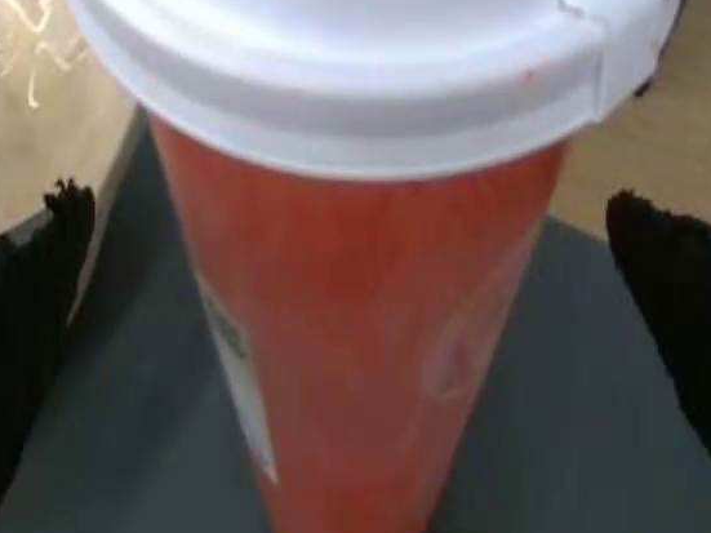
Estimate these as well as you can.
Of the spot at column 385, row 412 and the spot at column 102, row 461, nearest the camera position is the spot at column 385, row 412.
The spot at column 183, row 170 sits 85mm from the camera.
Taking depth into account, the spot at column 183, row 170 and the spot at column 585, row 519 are 189mm apart.
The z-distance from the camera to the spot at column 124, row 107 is 227mm.
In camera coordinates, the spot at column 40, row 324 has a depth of 99mm.
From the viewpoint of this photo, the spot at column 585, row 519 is 226mm away.
